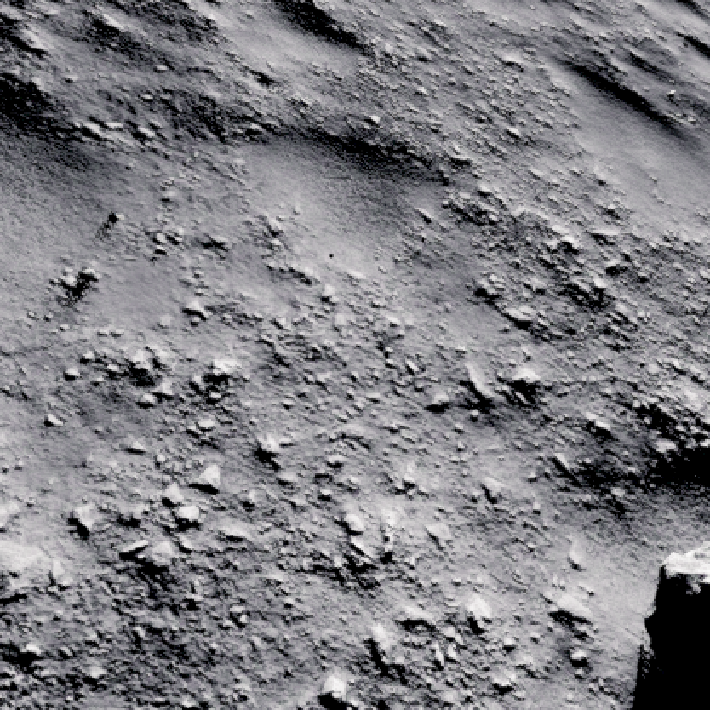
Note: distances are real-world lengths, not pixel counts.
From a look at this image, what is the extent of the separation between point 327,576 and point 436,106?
111 inches

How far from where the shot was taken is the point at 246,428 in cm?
192

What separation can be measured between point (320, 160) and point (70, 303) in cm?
141

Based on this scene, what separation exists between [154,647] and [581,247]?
2.78 m

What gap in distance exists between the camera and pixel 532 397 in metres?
2.38

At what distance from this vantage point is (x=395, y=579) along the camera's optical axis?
70.0 inches

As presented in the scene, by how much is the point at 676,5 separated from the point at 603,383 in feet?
17.4

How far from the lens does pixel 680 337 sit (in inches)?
114

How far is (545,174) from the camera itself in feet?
10.9

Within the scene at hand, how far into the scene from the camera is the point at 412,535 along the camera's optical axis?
188 centimetres

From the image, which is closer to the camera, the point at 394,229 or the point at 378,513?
the point at 378,513

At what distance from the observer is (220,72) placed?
2.92m

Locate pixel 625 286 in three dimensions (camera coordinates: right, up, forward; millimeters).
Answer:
(1484, 367, 2987)

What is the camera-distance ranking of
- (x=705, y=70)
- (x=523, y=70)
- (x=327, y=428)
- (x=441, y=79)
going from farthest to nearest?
(x=705, y=70), (x=523, y=70), (x=441, y=79), (x=327, y=428)

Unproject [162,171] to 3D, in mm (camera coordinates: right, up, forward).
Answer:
(-843, 801, 2438)

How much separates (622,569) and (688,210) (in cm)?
265

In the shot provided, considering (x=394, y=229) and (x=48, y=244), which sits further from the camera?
(x=394, y=229)

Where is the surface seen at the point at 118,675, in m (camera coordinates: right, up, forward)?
(-0.64, -0.86, 1.44)

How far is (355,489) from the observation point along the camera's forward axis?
1.91 metres

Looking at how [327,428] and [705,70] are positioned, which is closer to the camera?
[327,428]

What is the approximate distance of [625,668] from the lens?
1.83 m

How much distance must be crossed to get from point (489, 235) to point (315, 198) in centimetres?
93

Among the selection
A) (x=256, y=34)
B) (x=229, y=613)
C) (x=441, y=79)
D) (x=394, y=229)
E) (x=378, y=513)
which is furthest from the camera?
(x=441, y=79)
